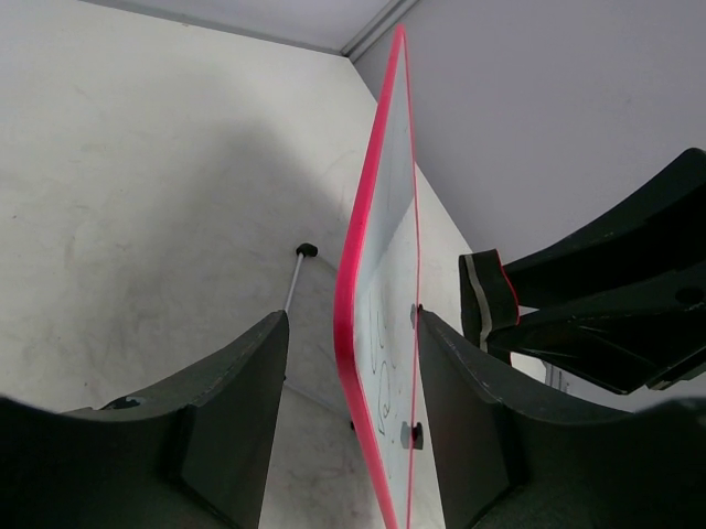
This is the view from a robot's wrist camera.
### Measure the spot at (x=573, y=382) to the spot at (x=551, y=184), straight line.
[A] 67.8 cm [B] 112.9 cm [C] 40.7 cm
C

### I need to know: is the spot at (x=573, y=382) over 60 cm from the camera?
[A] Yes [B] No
A

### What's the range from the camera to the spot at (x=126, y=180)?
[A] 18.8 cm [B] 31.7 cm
B

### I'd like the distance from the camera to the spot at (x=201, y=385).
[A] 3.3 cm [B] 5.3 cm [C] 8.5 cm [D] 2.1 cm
C

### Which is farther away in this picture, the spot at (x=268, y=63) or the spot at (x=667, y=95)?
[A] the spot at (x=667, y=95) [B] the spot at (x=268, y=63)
A

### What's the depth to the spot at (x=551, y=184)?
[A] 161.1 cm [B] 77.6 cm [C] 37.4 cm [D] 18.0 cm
B

